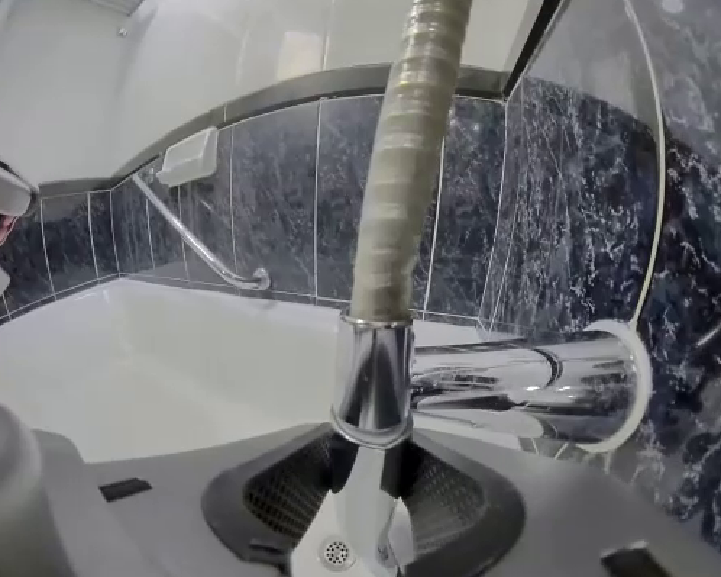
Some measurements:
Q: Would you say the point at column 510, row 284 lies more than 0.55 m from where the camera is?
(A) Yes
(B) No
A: B
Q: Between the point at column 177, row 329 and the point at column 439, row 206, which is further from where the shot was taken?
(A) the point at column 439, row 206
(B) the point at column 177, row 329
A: B
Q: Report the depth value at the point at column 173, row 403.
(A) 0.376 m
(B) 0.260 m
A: B
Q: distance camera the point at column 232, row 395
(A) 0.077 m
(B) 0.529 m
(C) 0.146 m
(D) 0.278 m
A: D
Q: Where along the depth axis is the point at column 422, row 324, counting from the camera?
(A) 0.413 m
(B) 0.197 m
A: A
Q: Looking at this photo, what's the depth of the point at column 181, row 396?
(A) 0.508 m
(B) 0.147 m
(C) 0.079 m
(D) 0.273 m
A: D
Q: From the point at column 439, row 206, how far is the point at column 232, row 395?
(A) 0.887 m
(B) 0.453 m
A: B
